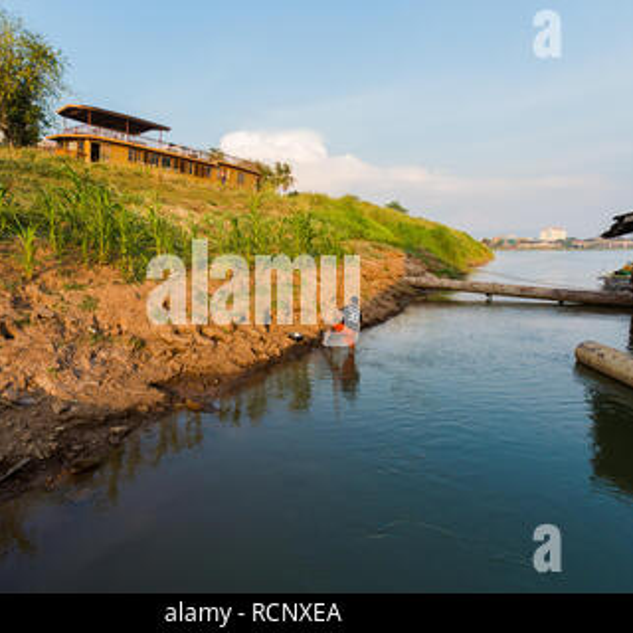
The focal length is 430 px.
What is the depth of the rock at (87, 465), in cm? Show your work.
Endpoints: (69, 468), (101, 462)
Actual size ~ 35.1 cm
Apparent size = sqrt((101 - 69)**2 + (468 - 462)**2) = 33 px
Depth = focal length * actual size / apparent size = 430 * 35.1 / 33 = 457.4 cm
